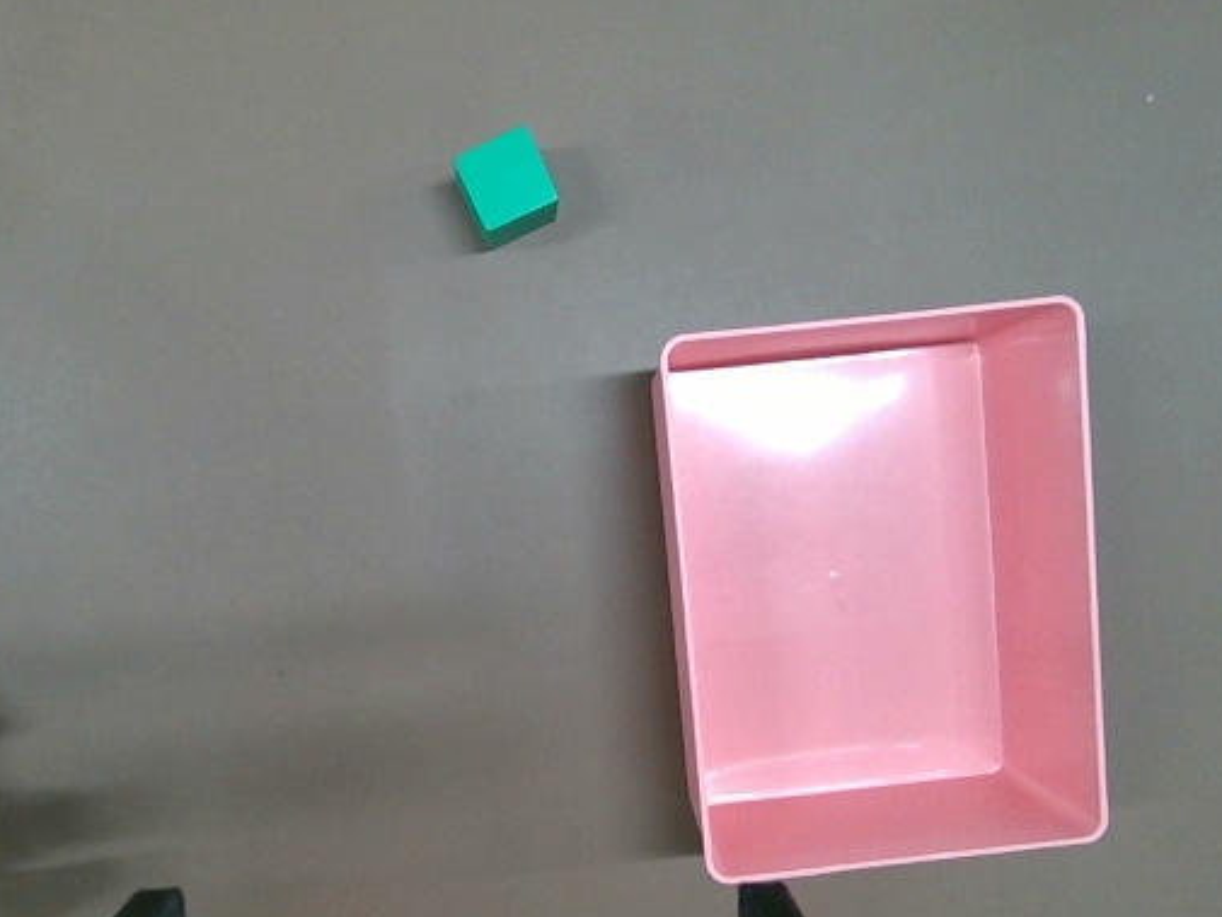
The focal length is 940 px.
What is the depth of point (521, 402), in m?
0.625
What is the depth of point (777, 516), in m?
0.636
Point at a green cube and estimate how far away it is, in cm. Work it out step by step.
Position in the image: (506, 185)
Edge pixels: (467, 203), (548, 170)
Span in the image = sqrt((548 - 467)^2 + (203 - 170)^2) = 87 px
Actual span ≈ 5.3 cm
Depth = focal length * actual span / span in the image = 940 * 5.3 / 87 = 57.3 cm
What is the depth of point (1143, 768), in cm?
65.7
